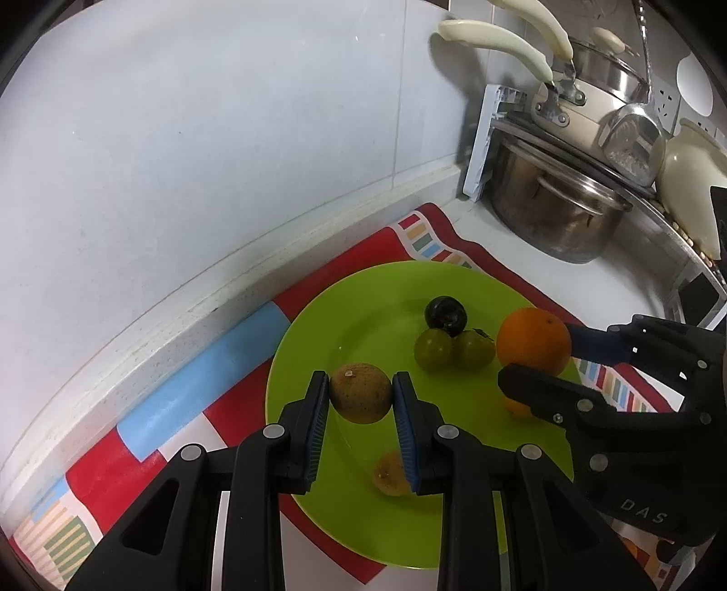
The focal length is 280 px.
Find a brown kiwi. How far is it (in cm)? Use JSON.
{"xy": [362, 394], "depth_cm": 10.6}
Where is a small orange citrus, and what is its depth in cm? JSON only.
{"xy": [534, 339], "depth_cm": 11.3}
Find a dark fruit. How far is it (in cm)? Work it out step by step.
Position in the image: (445, 313)
Opposite edges: (426, 306), (466, 322)
Span in the image = √((466 - 426)² + (322 - 306)²) = 43 px
Actual span ≈ 3.0 cm
Distance from the camera = focal length × actual span / span in the image = 280 × 3.0 / 43 = 19.5 cm
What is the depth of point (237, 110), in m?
0.113
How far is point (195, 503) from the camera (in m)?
0.047
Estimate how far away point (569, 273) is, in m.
0.266
